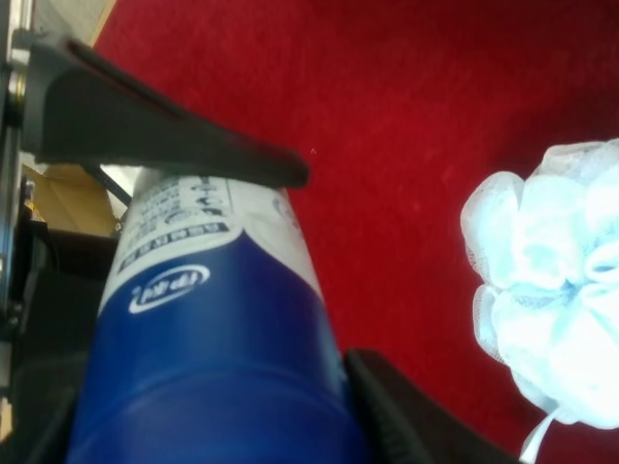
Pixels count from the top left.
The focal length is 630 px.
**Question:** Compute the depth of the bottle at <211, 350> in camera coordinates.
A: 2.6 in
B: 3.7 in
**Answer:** B

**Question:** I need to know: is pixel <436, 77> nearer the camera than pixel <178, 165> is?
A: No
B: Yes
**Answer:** A

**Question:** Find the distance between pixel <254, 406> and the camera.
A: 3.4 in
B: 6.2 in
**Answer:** A

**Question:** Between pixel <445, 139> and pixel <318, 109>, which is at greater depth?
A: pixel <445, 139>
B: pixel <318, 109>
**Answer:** B

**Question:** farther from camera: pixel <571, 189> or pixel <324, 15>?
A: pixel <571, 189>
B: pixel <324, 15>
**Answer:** B

